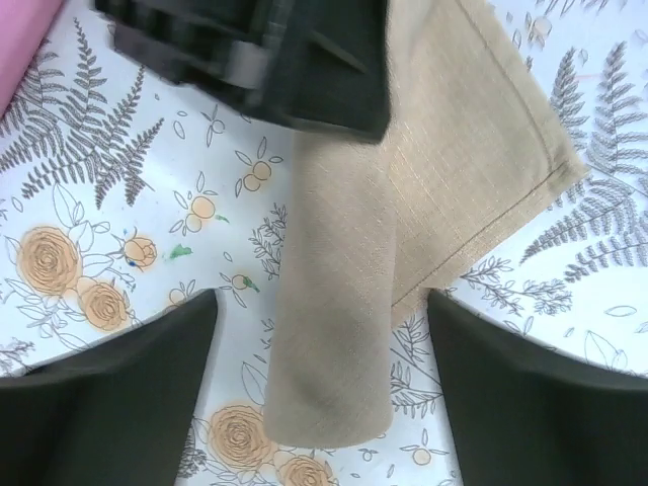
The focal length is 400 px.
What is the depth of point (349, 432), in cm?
16.6
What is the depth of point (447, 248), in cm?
19.2
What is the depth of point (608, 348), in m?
0.19
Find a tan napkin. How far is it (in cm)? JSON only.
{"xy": [392, 218], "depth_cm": 16.2}
